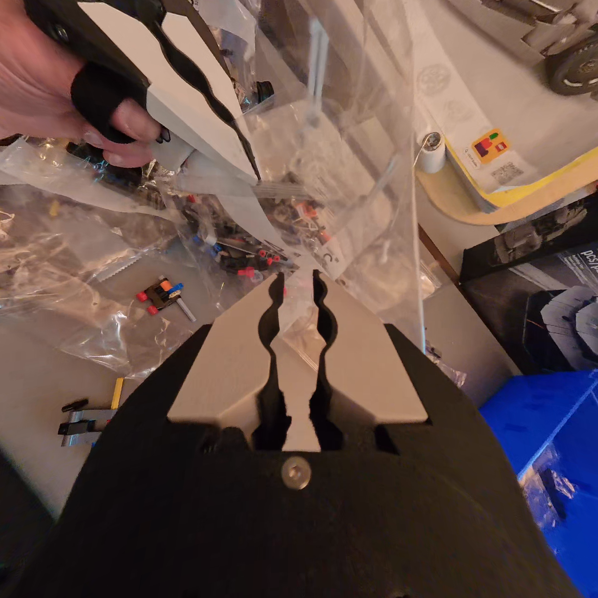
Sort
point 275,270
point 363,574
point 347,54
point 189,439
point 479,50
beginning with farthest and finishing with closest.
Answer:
point 275,270 > point 347,54 > point 479,50 > point 189,439 > point 363,574

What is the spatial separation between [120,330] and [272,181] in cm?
19.6

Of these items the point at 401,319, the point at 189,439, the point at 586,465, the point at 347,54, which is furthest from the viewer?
the point at 586,465

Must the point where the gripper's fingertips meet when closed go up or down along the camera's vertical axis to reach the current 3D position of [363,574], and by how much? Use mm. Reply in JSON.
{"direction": "down", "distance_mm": 57}

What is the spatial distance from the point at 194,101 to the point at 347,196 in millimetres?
95

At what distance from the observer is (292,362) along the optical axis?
0.924 feet

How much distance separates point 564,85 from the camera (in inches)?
5.82

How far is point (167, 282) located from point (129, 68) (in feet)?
0.538

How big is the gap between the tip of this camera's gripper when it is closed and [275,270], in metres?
0.110

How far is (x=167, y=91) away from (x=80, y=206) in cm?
18.7

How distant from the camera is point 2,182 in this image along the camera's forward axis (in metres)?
0.209

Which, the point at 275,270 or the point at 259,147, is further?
the point at 275,270

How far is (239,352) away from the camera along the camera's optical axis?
0.082m

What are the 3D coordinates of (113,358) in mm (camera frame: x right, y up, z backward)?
(-168, -54, -227)

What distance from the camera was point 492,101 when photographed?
0.161 metres

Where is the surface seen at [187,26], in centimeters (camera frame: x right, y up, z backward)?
(-6.6, 16.1, -14.8)

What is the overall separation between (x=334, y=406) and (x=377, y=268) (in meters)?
0.070

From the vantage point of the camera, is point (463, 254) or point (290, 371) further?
point (463, 254)

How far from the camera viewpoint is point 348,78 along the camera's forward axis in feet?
0.623

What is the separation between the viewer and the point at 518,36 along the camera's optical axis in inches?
5.98

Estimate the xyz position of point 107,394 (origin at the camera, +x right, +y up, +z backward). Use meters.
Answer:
(-0.168, -0.084, -0.220)

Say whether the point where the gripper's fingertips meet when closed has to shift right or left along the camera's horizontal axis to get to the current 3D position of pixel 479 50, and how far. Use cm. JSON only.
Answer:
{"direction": "right", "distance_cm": 11.4}

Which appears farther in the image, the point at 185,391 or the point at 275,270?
the point at 275,270

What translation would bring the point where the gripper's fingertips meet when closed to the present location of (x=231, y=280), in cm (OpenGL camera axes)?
(-7.5, 0.6, -12.6)

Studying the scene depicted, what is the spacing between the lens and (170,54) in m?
0.140

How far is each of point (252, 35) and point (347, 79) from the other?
0.214m

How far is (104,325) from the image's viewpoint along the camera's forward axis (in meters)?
0.231
